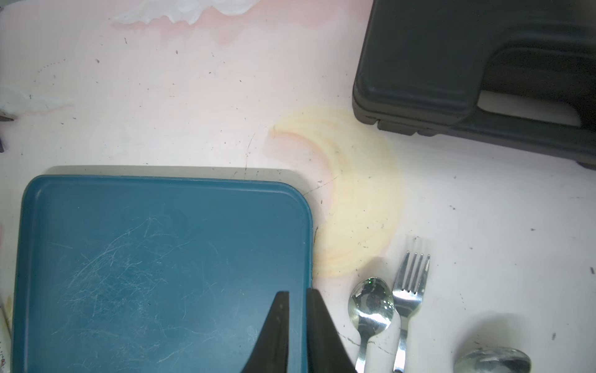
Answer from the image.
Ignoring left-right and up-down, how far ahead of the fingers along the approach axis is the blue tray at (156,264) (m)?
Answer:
About 0.106 m.
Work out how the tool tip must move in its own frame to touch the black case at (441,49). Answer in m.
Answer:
Move 0.086 m right, 0.099 m up and 0.082 m forward.
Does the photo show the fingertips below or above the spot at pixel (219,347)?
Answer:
In the photo, the fingertips are above the spot at pixel (219,347).
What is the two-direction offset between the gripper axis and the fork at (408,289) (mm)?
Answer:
Aligning the claw with the fork at (408,289) in the gripper's own frame takes 95 mm right and 65 mm down.
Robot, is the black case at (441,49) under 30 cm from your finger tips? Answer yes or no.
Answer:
Yes.
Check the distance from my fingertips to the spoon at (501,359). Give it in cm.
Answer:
16.6 cm, roughly.
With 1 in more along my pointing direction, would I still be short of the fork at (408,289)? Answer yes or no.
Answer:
Yes.
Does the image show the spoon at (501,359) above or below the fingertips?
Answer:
The spoon at (501,359) appears below the fingertips in the image.
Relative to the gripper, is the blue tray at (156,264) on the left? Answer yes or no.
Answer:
Yes.
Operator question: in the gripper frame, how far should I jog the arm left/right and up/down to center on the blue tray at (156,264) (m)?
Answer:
Aligning the claw with the blue tray at (156,264) in gripper coordinates takes 0.155 m left and 0.091 m down.
